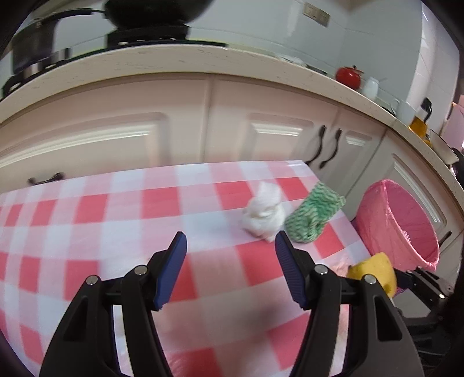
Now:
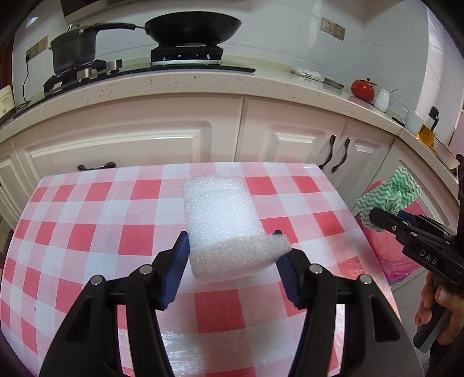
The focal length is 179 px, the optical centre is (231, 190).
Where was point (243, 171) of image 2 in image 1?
[213, 175]
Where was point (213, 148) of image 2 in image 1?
[172, 148]
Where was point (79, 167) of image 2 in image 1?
[31, 181]
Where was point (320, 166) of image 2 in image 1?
[307, 162]
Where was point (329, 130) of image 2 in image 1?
[318, 121]
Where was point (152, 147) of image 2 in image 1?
[99, 151]
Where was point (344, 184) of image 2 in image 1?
[330, 182]
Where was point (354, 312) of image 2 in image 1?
on the gripper
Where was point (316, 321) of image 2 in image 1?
on the gripper
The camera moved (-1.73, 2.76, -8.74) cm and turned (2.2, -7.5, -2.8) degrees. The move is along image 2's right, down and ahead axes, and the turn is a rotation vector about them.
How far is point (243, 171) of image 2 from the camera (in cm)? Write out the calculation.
In image 1: (213, 175)
Lens distortion: small
With the camera's turn undone = (213, 175) rotated by (-2.2, 7.5, 2.8) degrees = (237, 182)
Shift in y = 182 - 171 = 11 px
Pixels from centre = 182 - 190 = -8 px
Depth = (focal length * move down - pixels from centre * move ahead) / shift = (179 * 2.76 - (-8) * (-8.74)) / 11 = (494.04 - 69.92) / 11 = 424.12 / 11 = 38.6 cm
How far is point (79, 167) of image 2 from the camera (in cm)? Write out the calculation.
In image 1: (31, 181)
Lens distortion: too large to triangulate
Depth by eye ~ 34.6 cm
